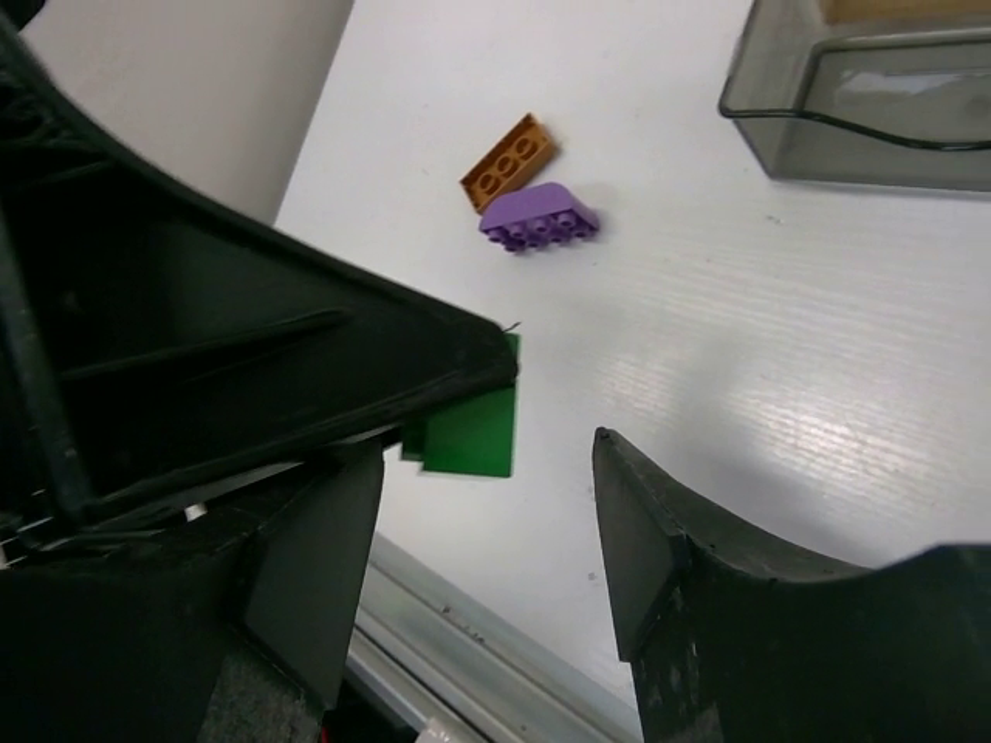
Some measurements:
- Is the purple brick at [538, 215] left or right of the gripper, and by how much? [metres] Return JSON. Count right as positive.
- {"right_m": 0.020}
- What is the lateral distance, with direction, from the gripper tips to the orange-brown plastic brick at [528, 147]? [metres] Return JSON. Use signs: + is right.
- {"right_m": 0.016}
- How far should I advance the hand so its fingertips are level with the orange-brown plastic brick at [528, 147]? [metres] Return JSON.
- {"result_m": 0.261}
